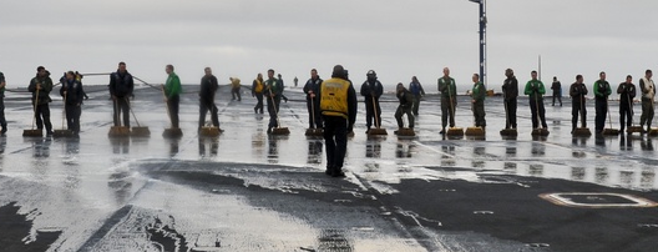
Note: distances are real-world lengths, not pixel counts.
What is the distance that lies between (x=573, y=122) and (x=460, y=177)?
13100 millimetres

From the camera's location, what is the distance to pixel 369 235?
26.7ft

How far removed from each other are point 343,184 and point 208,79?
1319cm

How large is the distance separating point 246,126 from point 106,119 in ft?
21.1

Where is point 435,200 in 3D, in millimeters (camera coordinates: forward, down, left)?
(10691, 864, -1244)

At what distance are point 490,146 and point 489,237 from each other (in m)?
13.2

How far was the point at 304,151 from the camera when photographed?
18.8 meters

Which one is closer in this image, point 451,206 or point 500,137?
point 451,206

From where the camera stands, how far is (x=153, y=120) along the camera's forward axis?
3344cm

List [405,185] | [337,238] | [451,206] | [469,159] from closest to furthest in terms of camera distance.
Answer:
[337,238] < [451,206] < [405,185] < [469,159]

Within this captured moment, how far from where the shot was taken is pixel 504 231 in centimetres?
837

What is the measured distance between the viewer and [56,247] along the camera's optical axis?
7507mm

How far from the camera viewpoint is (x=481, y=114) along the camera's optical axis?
26240 mm

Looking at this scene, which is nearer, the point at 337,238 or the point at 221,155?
the point at 337,238

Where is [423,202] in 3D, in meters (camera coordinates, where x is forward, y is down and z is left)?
(10.45, 0.87, -1.07)

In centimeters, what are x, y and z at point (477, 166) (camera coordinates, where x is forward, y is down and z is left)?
(1540, 69, -251)

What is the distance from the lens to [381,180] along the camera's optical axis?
516 inches

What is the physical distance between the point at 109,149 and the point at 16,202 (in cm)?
868

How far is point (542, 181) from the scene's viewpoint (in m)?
12.9

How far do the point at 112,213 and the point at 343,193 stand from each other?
301 cm

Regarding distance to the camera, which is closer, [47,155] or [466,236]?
[466,236]

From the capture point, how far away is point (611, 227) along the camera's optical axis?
28.0 ft

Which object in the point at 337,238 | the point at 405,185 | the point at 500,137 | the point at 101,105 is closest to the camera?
the point at 337,238
